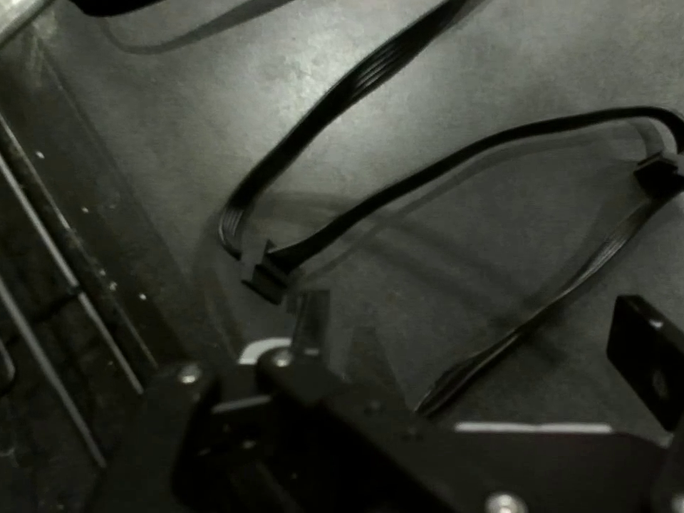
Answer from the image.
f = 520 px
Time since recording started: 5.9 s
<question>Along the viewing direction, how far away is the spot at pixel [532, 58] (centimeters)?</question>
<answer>18.5</answer>
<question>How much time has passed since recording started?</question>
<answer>5.9 seconds have passed since recording started.</answer>
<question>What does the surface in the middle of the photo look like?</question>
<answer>It is a plain grey surface with a bright patch of light near the top.</answer>
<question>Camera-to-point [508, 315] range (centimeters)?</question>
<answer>18.5</answer>
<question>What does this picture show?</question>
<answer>A dim, nearly colourless view shows dark cables with connectors lying on a grey surface, with black mechanical parts in the foreground.</answer>
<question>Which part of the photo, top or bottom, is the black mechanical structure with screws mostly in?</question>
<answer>The bottom</answer>
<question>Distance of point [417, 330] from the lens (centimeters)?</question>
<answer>19.2</answer>
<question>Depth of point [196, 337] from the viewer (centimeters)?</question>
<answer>21.0</answer>
